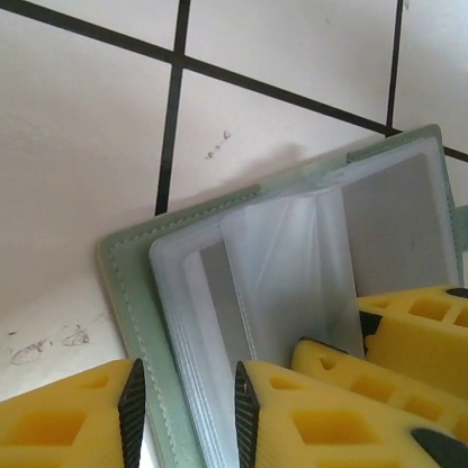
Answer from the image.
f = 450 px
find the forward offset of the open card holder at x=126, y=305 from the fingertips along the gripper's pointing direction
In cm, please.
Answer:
3.2 cm
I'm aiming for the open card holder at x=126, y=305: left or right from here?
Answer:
Left
